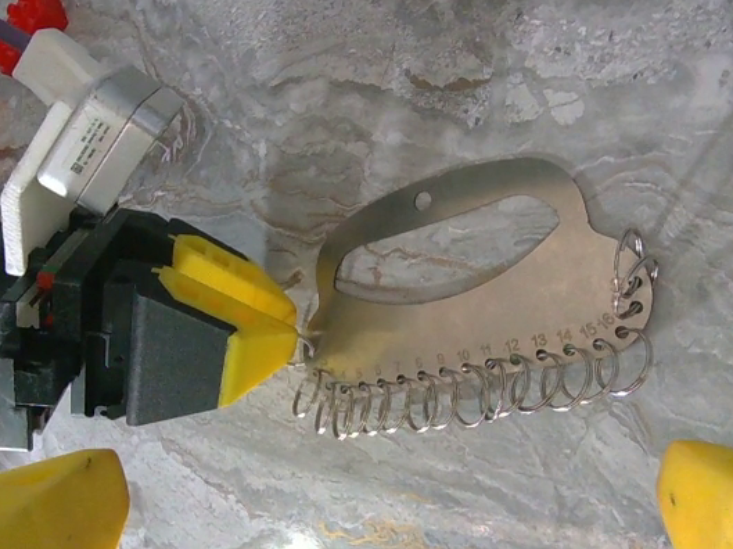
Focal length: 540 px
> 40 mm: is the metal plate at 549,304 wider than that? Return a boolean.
true
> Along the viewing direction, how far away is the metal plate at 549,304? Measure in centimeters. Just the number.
19.7
